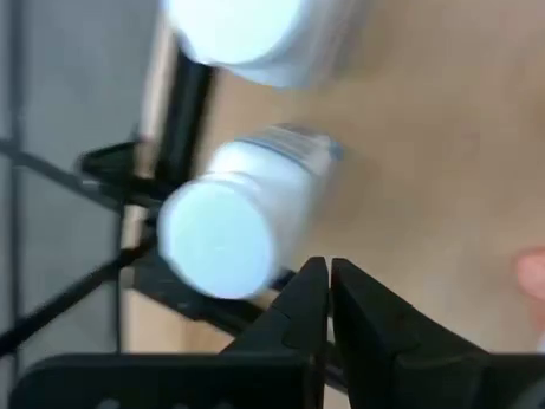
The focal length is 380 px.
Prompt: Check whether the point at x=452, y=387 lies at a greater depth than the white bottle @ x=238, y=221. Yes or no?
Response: no

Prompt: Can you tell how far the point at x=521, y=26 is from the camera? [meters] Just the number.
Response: 0.139

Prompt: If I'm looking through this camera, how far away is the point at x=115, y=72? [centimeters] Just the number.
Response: 116.0

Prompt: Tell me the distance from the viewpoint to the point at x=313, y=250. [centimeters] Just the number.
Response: 20.2

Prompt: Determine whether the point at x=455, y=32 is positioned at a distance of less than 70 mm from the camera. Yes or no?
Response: no

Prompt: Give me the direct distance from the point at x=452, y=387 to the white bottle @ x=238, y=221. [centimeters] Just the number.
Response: 8.7

